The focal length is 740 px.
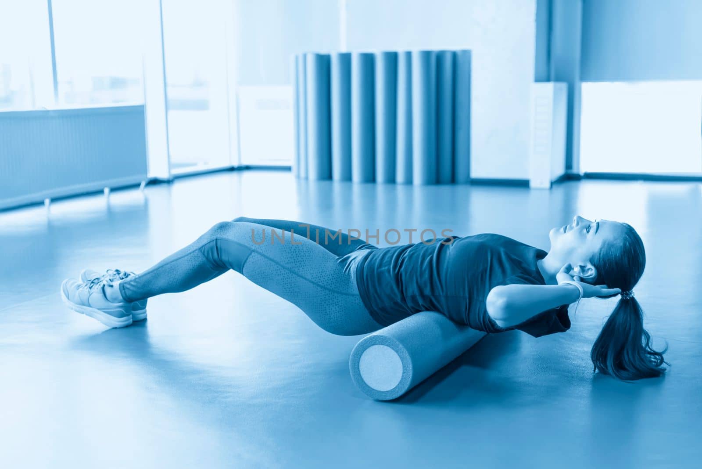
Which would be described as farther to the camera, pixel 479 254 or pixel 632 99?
pixel 632 99

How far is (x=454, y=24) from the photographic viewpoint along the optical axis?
7203 mm

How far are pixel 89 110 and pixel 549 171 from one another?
405 centimetres

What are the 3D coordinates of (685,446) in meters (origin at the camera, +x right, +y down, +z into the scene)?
(0.79, 0.50, 1.74)

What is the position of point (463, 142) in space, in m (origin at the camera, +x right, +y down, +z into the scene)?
(1.09, -0.90, 7.17)

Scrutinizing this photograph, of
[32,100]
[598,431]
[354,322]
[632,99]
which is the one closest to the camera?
[598,431]

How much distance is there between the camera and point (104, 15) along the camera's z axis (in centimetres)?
672

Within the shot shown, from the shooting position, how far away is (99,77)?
6777 mm

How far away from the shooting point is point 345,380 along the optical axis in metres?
2.17

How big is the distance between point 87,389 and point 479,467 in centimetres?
115

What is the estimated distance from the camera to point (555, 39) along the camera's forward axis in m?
7.14

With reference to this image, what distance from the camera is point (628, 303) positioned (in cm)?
203

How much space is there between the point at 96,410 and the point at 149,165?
5666 mm

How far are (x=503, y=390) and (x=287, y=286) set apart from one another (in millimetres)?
686

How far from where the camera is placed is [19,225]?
16.2 ft

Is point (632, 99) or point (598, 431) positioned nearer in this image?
point (598, 431)

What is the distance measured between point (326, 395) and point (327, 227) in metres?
2.60

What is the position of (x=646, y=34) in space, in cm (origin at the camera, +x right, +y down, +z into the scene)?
(274, -185, 684)

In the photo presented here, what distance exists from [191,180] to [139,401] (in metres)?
5.70

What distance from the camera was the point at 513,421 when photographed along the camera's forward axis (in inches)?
74.2

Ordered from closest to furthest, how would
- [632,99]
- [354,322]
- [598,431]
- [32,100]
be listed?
1. [598,431]
2. [354,322]
3. [32,100]
4. [632,99]

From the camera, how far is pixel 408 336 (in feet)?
6.46

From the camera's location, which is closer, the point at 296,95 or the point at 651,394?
the point at 651,394
